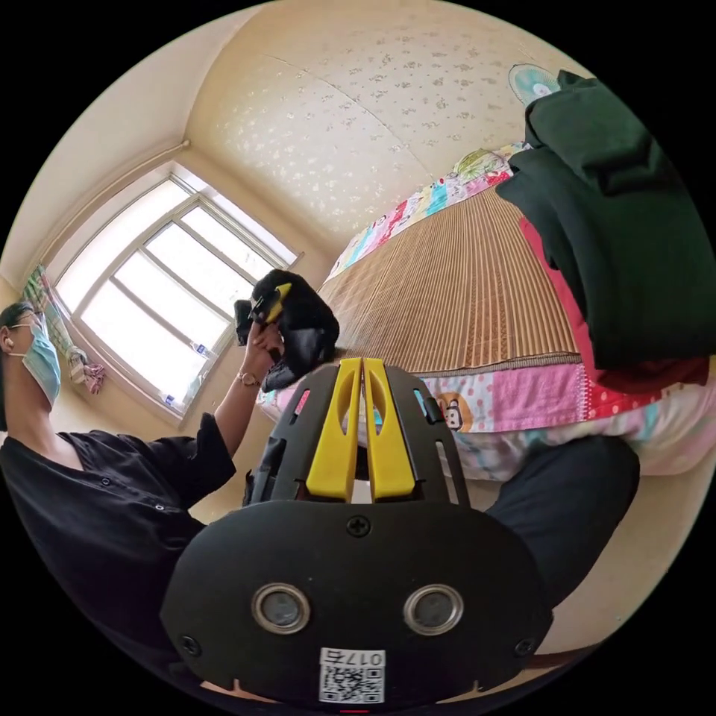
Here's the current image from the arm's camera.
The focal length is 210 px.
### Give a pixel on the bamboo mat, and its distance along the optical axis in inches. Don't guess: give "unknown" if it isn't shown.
column 447, row 299, 14.7 inches

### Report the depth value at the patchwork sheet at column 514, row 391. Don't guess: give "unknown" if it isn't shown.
7.7 inches

